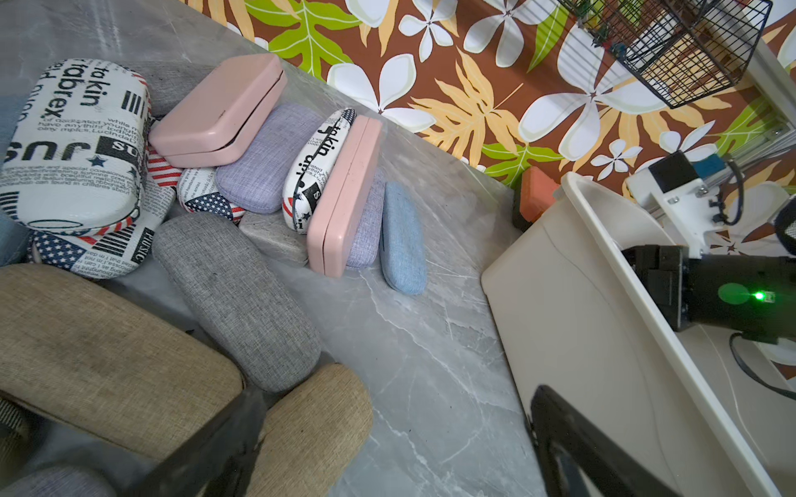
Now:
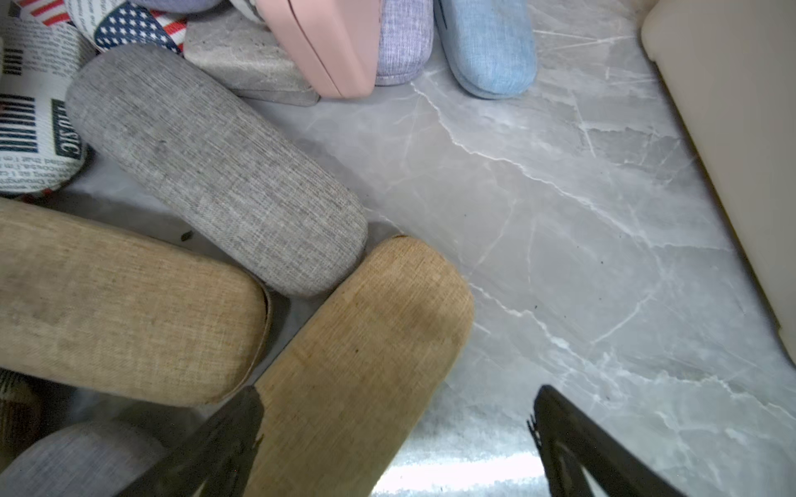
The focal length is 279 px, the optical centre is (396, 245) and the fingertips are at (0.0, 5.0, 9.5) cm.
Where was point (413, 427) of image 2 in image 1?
[324, 494]
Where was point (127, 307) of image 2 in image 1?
[160, 374]
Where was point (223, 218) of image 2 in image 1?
[239, 329]
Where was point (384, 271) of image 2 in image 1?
[327, 382]
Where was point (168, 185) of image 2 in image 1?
[211, 301]
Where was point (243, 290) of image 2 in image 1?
[236, 378]
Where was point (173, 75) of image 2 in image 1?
[233, 239]
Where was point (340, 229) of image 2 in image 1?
[306, 350]
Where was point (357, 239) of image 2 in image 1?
[314, 359]
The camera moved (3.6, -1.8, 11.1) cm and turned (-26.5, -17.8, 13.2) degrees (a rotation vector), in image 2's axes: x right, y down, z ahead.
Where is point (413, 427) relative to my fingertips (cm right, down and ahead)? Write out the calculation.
Same point in image 1: (324, 494)
Lens distortion: small
Without the rotation = (324, 494) rotated by (26.5, 17.8, -13.2) degrees = (451, 319)
Shift in y = 319 - 427 = -108 px
Pixels from centre = 319 - 245 = 74 px
Depth = (focal length * move down - pixels from centre * move ahead) / shift = (279 * (-1.8) - 74 * 11.1) / (-108) = (-502.2 - 821.4) / (-108) = -1323.6 / (-108) = 12.3 cm
Right of the camera: about 0.8 cm
Down from the camera: about 7.6 cm
Offset = (right, down, depth) - fingertips = (0.8, 7.6, 12.3) - (0.0, 5.0, 9.5) = (0.8, 2.6, 2.8) cm
Between the fingers? no
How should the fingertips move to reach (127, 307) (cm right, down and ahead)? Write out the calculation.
Same point in image 1: (160, 374)
Lens distortion: small
Without the rotation = (160, 374) rotated by (26.5, 17.8, -13.2) degrees = (309, 257)
Shift in x = 309 - 127 = 182 px
Pixels from centre = 309 - 396 = -87 px
Depth = (focal length * move right - pixels from centre * move ahead) / shift = (279 * 3.6 - (-87) * 11.1) / 182 = (1004.4 - (-965.7)) / 182 = 1970.1 / 182 = 10.8 cm
Right of the camera = (x - centre x) * depth / focal length = (127 - 396) * 10.8 / 279 = -10.4 cm
Down from the camera = (y - centre y) * depth / focal length = (307 - 245) * 10.8 / 279 = 2.4 cm
Offset = (right, down, depth) - fingertips = (-10.4, 2.4, 10.8) - (0.0, 5.0, 9.5) = (-10.4, -2.6, 1.3) cm
Between the fingers? no
